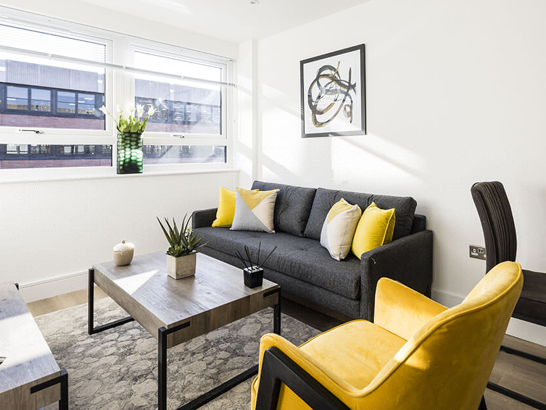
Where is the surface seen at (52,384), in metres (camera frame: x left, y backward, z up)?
(0.77, -1.30, -0.63)

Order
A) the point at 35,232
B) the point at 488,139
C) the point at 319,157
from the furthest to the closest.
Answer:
the point at 319,157 → the point at 35,232 → the point at 488,139

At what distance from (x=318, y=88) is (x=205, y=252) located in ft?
6.19

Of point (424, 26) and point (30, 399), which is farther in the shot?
point (424, 26)

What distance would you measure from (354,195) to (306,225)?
52 cm

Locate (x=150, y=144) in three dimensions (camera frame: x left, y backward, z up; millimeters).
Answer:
(1250, -3768, 620)

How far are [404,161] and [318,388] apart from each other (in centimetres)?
232

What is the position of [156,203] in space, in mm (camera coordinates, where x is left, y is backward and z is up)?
(1173, -3733, 16)

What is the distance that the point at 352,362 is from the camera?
1.36 metres

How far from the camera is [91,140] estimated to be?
133 inches

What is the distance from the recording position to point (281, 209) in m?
3.52

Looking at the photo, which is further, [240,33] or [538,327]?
[240,33]

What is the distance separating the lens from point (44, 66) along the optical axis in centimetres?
312

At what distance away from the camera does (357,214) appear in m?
2.69

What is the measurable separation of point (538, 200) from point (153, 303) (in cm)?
237

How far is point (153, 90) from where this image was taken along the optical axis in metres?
3.78

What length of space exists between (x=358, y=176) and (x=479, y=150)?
101cm

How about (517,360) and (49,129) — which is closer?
(517,360)

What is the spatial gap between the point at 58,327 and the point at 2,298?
68cm

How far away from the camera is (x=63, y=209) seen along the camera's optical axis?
3.16m

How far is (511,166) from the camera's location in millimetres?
2419

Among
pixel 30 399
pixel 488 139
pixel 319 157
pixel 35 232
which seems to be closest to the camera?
pixel 30 399

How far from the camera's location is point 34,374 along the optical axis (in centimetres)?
130
